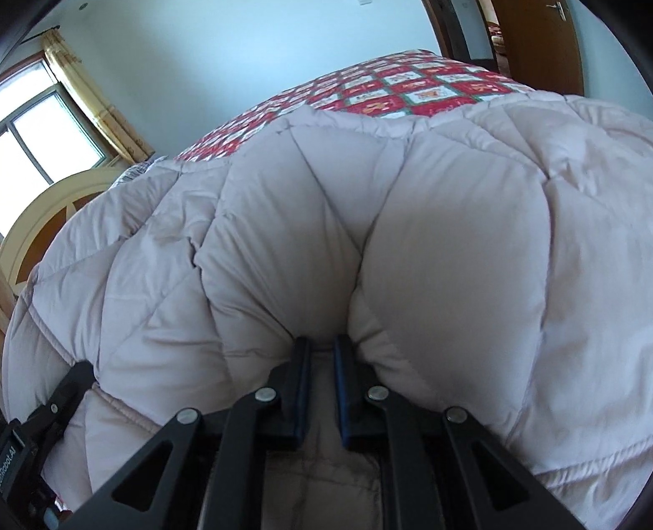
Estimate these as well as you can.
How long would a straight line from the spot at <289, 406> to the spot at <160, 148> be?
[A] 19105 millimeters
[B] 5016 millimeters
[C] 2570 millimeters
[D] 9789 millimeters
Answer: C
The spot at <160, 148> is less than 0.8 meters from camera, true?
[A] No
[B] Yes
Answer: A
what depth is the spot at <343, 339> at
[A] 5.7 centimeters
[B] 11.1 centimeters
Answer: B
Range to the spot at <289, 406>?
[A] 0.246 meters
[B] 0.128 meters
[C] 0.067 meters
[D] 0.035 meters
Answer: C
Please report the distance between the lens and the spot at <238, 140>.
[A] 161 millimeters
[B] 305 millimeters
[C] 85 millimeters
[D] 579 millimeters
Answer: D
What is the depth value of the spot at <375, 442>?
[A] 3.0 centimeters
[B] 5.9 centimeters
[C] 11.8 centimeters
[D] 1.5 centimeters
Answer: B
